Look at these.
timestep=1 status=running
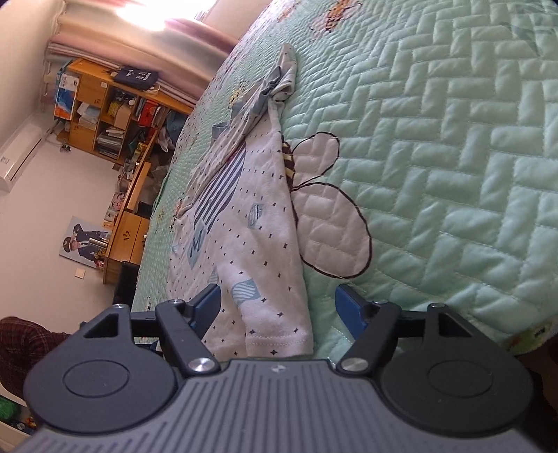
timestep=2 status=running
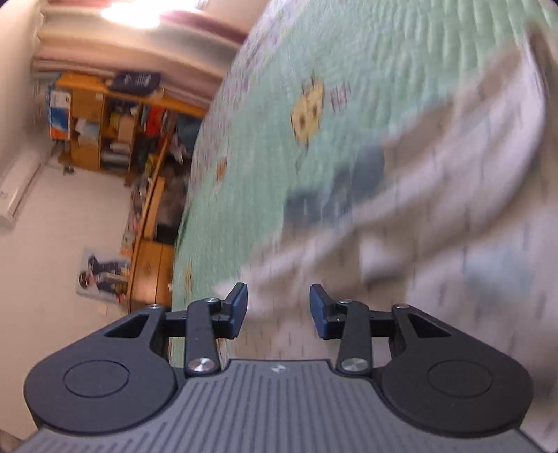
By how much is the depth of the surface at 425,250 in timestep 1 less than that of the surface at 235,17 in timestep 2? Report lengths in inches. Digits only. 58.0
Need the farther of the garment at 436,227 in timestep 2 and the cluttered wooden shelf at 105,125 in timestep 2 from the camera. cluttered wooden shelf
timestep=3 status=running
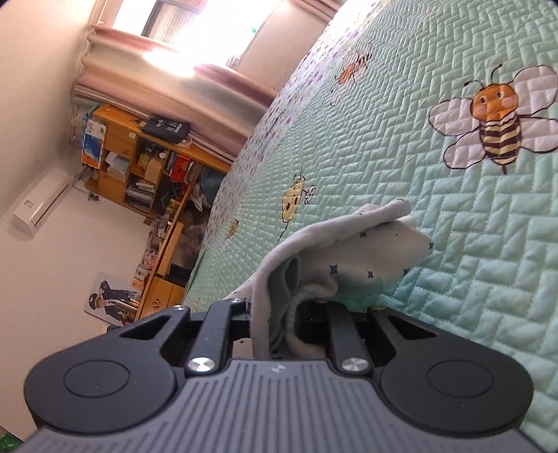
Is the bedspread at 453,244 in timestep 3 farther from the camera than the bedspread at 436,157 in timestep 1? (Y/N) Y
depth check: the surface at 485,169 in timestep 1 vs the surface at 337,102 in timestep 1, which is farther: surface at 337,102 in timestep 1
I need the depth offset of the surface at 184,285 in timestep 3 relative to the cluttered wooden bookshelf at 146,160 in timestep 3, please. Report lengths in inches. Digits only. -17.4
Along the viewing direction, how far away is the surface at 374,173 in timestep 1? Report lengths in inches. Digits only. 5.7
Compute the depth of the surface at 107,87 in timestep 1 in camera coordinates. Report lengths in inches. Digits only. 71.5
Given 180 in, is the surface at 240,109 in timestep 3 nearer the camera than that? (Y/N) Y
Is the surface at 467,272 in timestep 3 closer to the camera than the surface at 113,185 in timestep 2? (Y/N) Y
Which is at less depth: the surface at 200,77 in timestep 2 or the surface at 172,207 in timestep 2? surface at 200,77 in timestep 2
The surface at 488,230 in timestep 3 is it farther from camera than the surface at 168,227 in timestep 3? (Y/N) N
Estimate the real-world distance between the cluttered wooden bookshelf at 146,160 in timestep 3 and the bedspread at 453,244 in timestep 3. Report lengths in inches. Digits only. 103.8
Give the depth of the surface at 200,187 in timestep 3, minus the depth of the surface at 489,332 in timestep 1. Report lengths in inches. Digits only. 92.6
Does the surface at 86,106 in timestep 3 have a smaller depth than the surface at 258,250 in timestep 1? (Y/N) N
